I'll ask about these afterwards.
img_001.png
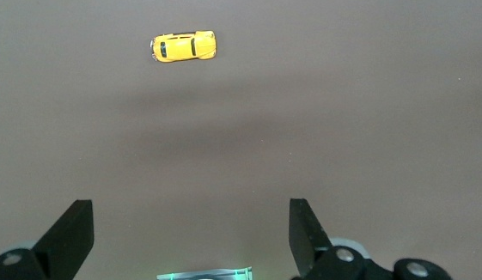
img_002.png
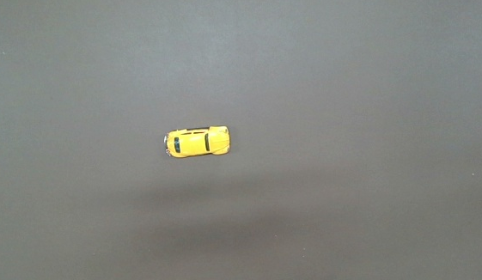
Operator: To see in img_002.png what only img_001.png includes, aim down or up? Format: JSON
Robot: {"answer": "down"}
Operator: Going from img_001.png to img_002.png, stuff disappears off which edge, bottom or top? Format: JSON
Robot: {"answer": "bottom"}
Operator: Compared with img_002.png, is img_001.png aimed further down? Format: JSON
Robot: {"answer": "yes"}
